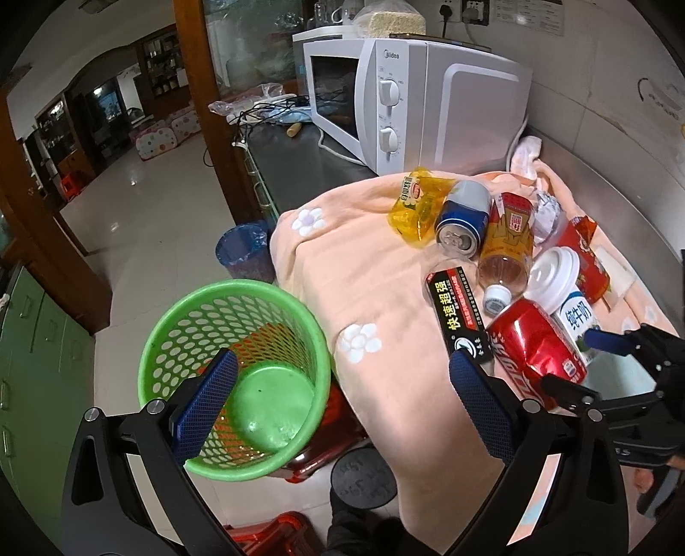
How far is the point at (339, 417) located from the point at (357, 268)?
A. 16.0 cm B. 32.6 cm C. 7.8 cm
B. 32.6 cm
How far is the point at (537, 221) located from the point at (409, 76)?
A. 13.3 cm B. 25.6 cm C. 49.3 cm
B. 25.6 cm
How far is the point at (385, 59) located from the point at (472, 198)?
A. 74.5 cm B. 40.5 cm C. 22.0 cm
C. 22.0 cm
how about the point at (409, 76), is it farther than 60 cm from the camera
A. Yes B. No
B. No
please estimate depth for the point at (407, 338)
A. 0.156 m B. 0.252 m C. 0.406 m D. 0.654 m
B. 0.252 m
